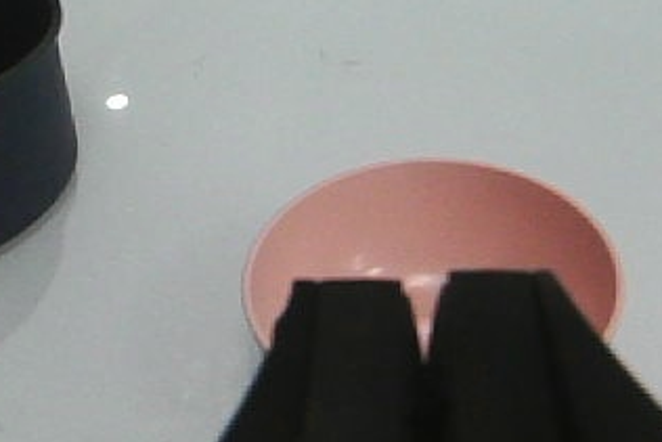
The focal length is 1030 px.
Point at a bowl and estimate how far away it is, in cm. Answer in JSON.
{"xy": [413, 221], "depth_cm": 42.2}
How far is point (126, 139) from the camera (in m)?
0.543
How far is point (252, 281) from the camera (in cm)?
36.4
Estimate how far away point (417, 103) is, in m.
0.572
